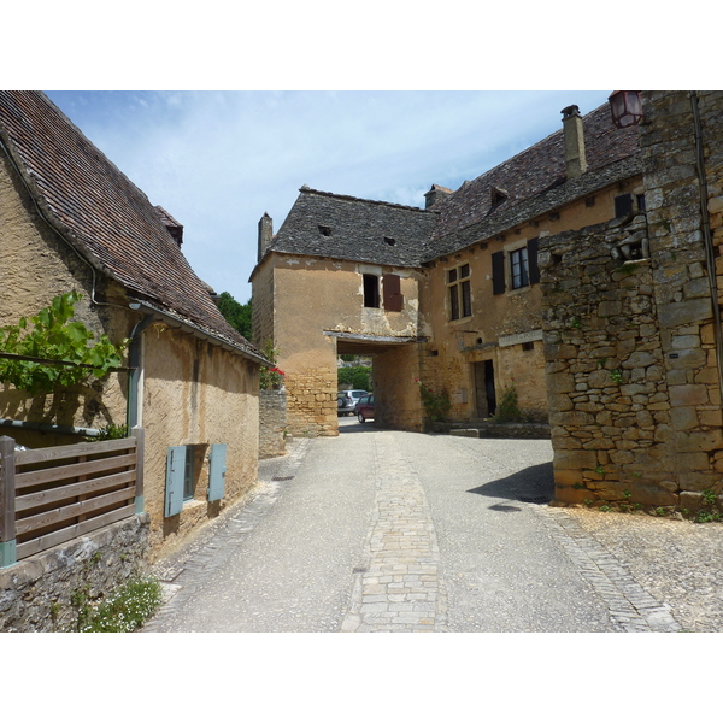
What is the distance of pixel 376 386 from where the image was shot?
20.5m

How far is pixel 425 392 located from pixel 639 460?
1102cm

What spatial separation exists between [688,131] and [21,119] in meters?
7.53

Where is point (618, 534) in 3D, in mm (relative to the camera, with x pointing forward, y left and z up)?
(5594, -2740, -1842)

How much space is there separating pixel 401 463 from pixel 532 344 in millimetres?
5850

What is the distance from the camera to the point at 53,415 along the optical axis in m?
4.60

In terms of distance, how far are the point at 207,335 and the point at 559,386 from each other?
4.60 m

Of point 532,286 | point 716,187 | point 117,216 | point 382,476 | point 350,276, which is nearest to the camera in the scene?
point 716,187

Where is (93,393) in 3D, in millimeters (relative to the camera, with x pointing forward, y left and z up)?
(4680, 2389, -285)

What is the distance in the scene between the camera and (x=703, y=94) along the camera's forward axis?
19.4 feet

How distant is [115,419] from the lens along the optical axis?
15.8 feet

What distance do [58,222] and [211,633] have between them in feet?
12.3

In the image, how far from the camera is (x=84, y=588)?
3.81 metres

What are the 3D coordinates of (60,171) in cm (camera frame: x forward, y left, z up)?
(596, 341, 216)

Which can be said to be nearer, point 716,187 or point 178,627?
point 178,627

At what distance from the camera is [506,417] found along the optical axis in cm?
1465

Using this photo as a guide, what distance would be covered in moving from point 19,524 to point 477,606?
3.22 meters

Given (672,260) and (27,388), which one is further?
(672,260)

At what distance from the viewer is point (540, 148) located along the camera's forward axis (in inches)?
672

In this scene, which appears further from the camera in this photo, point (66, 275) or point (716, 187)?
point (716, 187)

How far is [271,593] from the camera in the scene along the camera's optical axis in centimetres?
445

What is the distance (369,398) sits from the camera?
78.3 feet

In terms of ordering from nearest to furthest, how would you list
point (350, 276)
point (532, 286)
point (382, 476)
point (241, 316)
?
point (382, 476), point (532, 286), point (350, 276), point (241, 316)
